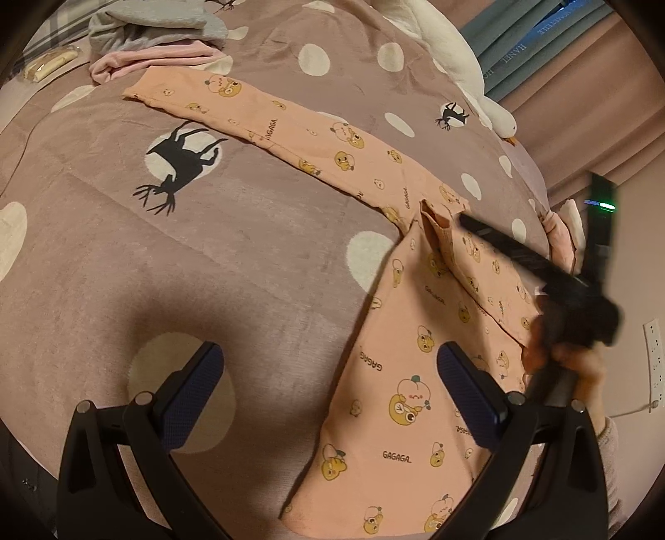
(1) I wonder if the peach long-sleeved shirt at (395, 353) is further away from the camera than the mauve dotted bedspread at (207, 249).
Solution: yes
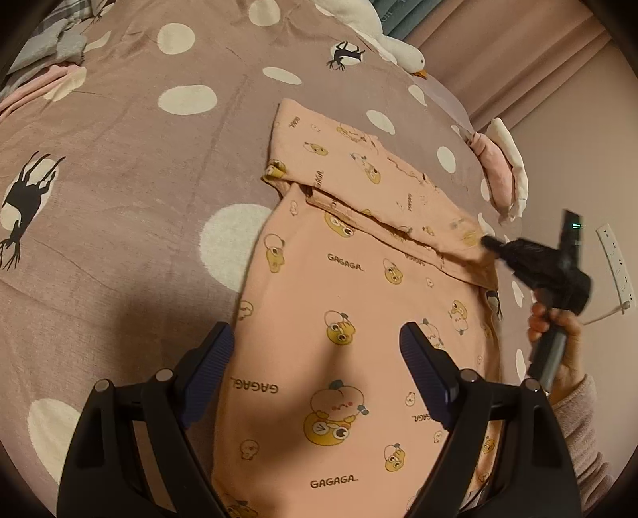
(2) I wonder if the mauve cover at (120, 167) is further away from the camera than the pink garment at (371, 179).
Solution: no
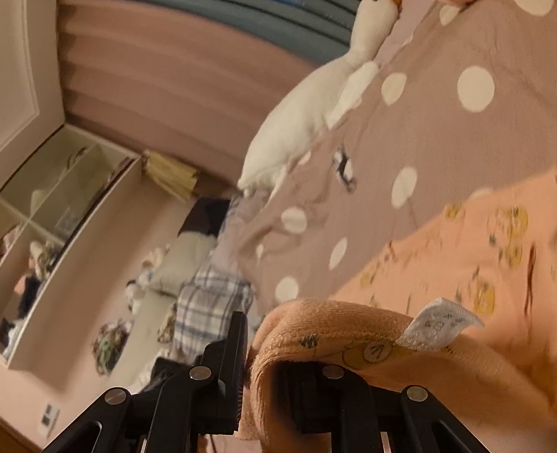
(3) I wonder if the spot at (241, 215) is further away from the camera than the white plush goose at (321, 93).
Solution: yes
